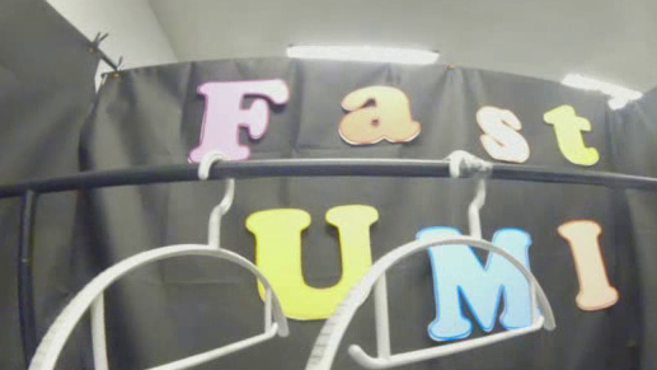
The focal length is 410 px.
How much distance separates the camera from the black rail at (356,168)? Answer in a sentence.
I'd estimate 357 mm.
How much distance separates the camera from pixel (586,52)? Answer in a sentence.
I'd estimate 2468 mm.
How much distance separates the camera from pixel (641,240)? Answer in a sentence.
I'd estimate 1017 mm.
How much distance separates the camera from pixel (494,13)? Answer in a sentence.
I'd estimate 2247 mm.
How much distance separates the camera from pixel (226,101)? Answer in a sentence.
I'd estimate 1170 mm.
